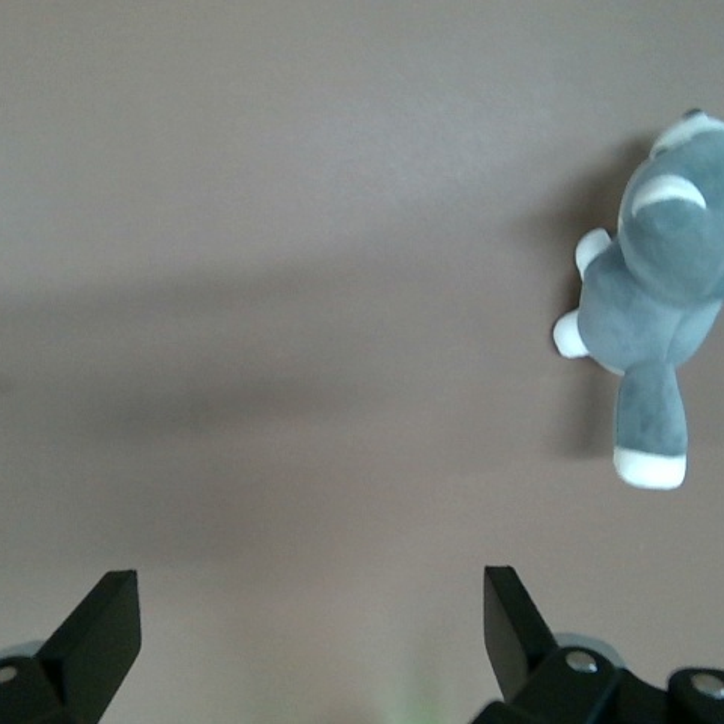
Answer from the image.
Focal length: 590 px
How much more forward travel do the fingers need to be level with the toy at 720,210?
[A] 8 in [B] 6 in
A
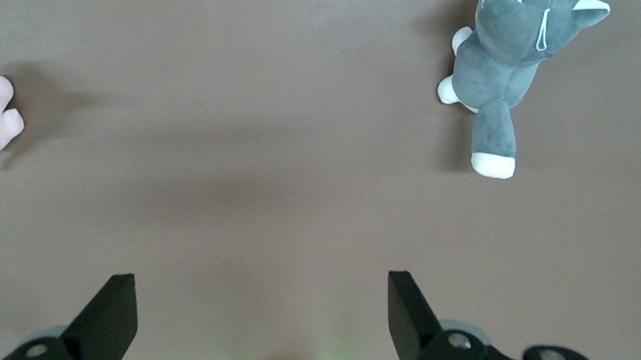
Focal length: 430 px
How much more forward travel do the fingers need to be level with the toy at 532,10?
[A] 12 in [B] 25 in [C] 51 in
A
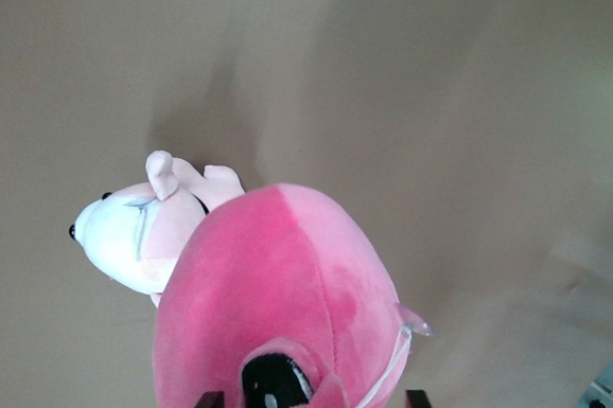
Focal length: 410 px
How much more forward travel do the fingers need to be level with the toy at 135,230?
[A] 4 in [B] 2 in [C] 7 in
C
